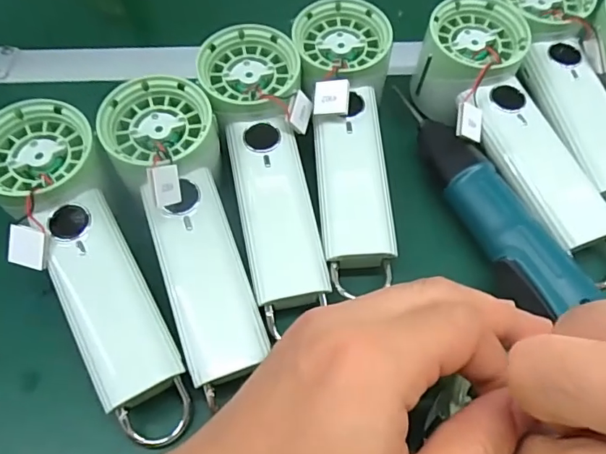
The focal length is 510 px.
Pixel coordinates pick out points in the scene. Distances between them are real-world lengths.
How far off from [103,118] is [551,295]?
0.824 ft

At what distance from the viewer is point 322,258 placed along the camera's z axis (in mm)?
278

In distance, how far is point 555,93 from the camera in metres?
0.330

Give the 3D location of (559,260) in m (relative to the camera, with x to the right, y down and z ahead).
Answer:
(0.130, 0.017, 0.261)

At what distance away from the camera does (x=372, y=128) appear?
0.312m

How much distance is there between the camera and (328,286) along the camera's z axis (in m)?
0.270

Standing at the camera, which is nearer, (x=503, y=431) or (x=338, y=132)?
(x=503, y=431)

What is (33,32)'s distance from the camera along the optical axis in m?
0.865

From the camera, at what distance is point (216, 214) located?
279 mm

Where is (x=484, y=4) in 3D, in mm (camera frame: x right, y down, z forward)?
(118, -145, 336)

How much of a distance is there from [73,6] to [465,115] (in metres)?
0.897

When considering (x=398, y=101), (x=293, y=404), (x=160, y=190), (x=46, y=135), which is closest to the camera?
(x=293, y=404)

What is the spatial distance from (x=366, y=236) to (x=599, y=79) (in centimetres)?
19.6

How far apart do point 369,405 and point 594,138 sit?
0.264 meters

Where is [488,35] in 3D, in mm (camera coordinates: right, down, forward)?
(120, -124, 332)

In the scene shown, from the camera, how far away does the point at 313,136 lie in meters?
0.320

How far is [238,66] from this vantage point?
0.319 metres

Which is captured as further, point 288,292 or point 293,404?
point 288,292

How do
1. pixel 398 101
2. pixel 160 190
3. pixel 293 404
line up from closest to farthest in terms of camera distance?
pixel 293 404 → pixel 160 190 → pixel 398 101

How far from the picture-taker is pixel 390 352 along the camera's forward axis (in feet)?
0.479

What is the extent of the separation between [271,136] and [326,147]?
0.109 ft

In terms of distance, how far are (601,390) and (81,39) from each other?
40.28 inches

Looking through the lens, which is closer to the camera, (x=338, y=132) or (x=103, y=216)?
(x=103, y=216)
